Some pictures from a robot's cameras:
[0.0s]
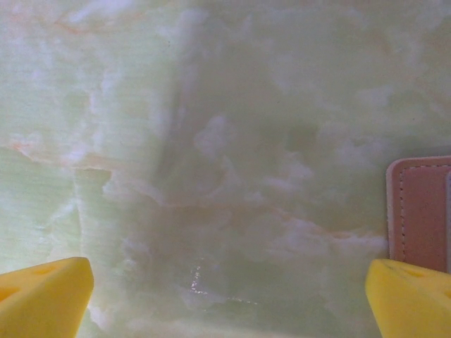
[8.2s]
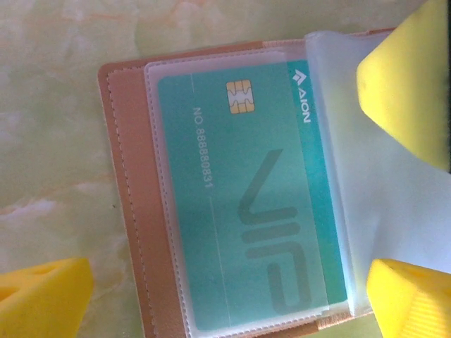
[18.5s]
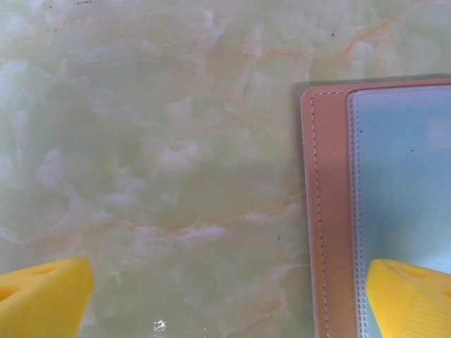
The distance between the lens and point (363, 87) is 10 centimeters.
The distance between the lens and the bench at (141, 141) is 11 centimeters.
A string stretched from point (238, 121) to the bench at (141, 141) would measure 4 centimeters.
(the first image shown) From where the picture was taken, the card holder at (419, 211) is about 9 centimeters away.
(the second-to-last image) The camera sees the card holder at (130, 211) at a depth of 10 centimeters.
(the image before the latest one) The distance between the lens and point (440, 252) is 10 centimeters.
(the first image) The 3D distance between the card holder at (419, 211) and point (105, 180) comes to 11 centimeters.
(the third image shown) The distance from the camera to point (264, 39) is 11 centimeters.
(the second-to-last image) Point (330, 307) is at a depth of 10 centimeters.
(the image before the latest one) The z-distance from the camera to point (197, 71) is 10 centimeters.
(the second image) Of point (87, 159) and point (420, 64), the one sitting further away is point (87, 159).
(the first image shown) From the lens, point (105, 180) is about 11 centimeters away.
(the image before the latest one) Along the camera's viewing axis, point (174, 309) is 9 centimeters out.
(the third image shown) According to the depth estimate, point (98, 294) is 11 centimeters from the camera.
